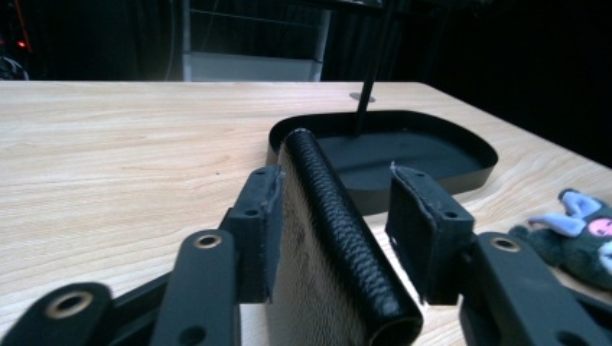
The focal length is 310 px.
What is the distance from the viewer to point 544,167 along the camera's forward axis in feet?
1.476

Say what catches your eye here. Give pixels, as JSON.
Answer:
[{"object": "case", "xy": [325, 222]}]

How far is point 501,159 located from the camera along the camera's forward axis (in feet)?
1.464

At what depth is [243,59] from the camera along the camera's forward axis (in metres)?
1.668

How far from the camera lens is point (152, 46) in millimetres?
1710

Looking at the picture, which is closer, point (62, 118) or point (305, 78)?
point (62, 118)

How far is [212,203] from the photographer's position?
266 millimetres

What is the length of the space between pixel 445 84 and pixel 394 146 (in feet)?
3.976

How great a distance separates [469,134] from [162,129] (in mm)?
397

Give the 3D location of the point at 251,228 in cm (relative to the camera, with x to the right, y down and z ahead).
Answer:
(-1.3, 1.3, 7.4)

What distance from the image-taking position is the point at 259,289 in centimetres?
7.7

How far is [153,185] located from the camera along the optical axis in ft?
0.898

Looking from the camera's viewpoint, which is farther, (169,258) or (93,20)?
(93,20)

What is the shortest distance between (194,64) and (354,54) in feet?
3.893

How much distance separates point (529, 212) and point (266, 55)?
1.794m

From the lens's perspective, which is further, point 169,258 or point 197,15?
point 197,15

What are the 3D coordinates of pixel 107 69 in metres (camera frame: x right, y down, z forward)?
(-0.920, -0.480, 1.439)

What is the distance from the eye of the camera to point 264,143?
14.58 inches
